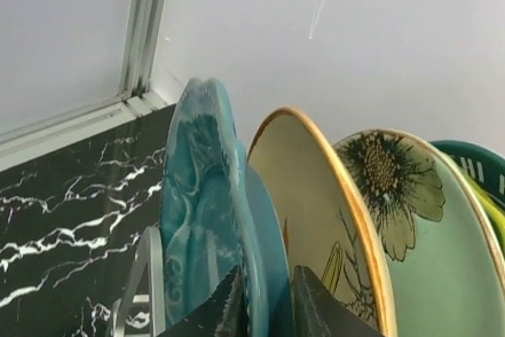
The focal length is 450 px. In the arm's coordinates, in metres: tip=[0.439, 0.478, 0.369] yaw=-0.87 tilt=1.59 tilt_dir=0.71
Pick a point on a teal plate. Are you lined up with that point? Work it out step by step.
Teal plate: at (219, 222)
Going straight down, the gripper lands at: (270, 275)
Error right in the image ~ -0.008 m
Error up in the image ~ 0.063 m
Image right, in the arm's axes = (cos(yaw), sin(yaw)) = (cos(-0.87), sin(-0.87)) = (0.645, -0.764)
Image up, in the arm's axes = (-sin(yaw), cos(yaw)) = (0.764, 0.645)
Move = error right * image right + error up * image up = -0.008 * (0.645, -0.764) + 0.063 * (0.764, 0.645) = (0.043, 0.047) m
New position = tip + move = (0.439, 0.478) + (0.043, 0.047) = (0.482, 0.525) m
Length of the move = sqrt(0.043**2 + 0.047**2) = 0.064 m
Lined up (within 0.02 m)? 0.064 >= 0.02, so no
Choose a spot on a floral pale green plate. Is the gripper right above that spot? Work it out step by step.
Floral pale green plate: at (452, 292)
Going straight down, the gripper lands at: (270, 275)
Error right in the image ~ 0.083 m
Error up in the image ~ 0.014 m (measured parallel to the ground, though from here the point appears below the landing spot)
Image right, in the arm's axes = (cos(yaw), sin(yaw)) = (cos(-0.87), sin(-0.87)) = (0.645, -0.764)
Image up, in the arm's axes = (-sin(yaw), cos(yaw)) = (0.764, 0.645)
Move = error right * image right + error up * image up = 0.083 * (0.645, -0.764) + 0.014 * (0.764, 0.645) = (0.064, -0.054) m
New position = tip + move = (0.439, 0.478) + (0.064, -0.054) = (0.503, 0.424) m
Length of the move = sqrt(0.064**2 + (-0.054)**2) = 0.084 m
Lined up (within 0.02 m)? 0.084 >= 0.02, so no
